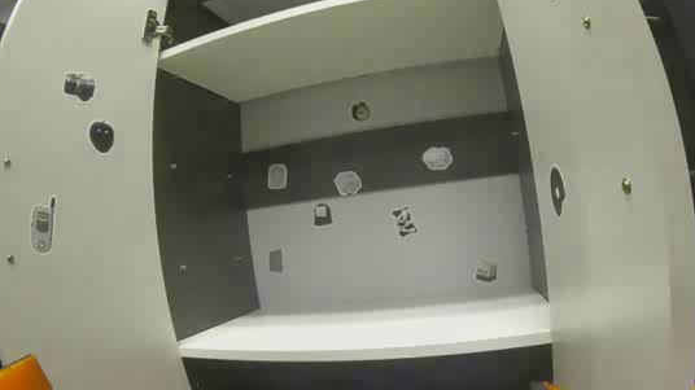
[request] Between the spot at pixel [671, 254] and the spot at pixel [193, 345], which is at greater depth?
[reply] spot at pixel [193, 345]
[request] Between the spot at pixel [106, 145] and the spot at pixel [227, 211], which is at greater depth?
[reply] spot at pixel [227, 211]
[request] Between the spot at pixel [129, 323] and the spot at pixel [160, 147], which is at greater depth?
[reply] spot at pixel [160, 147]
